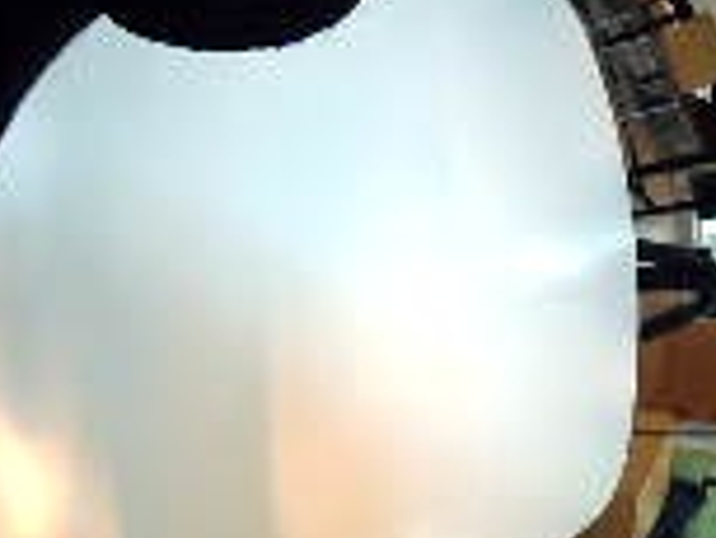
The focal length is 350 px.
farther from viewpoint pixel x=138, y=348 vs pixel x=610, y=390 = Pixel x=610, y=390
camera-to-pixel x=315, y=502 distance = 14.1 centimetres
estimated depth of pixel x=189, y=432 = 11.8 centimetres
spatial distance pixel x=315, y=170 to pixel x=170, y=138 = 6.6 centimetres
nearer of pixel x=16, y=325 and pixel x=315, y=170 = Pixel x=16, y=325
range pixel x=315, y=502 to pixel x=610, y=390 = 34.8 centimetres
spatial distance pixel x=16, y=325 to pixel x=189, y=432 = 8.2 centimetres
